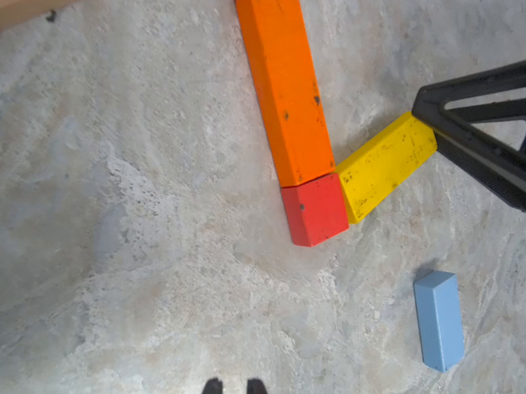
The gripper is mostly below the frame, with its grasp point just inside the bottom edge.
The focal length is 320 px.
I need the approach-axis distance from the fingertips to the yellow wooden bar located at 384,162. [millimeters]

Approximately 116mm.

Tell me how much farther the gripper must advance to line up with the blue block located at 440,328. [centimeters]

The blue block located at 440,328 is 9.9cm ahead.

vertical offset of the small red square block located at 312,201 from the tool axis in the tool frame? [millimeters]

In the end effector's frame, the vertical correction needed to align with the small red square block located at 312,201 is 20mm up.

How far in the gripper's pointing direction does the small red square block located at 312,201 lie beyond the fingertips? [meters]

0.084m forward.

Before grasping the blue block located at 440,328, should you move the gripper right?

Yes.

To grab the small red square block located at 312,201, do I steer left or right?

It's right for the small red square block located at 312,201.

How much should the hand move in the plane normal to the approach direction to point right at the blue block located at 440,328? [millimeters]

Aligning the claw with the blue block located at 440,328 in the tool frame takes 142mm right and 77mm down.

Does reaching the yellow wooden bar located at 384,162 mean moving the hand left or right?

Should be right.

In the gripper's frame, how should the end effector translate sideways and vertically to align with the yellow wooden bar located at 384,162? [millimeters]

The sideways and vertical offset from the gripper's axis to the yellow wooden bar located at 384,162 is 88mm right and 29mm up.

